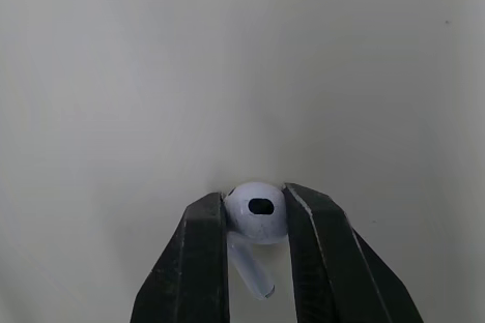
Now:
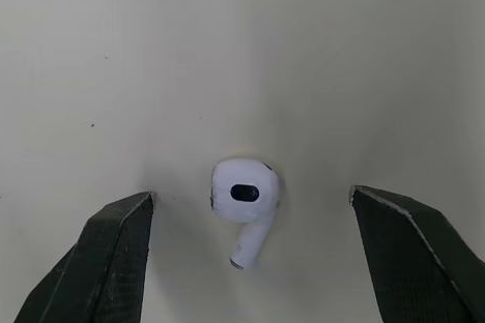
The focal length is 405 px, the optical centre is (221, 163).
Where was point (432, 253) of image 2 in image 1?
on the gripper
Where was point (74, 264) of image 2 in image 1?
on the gripper
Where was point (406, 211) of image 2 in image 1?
on the gripper
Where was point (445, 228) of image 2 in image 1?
on the gripper
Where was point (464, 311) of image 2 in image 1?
on the gripper
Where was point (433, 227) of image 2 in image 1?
on the gripper
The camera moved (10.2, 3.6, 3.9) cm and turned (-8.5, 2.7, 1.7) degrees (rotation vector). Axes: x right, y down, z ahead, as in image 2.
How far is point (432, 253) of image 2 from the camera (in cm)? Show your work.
Same point in image 1: it moves with the camera, so can't triangulate
Depth ≈ 6.7 cm
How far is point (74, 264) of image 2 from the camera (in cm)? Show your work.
Same point in image 1: it moves with the camera, so can't triangulate
Depth ≈ 6.9 cm
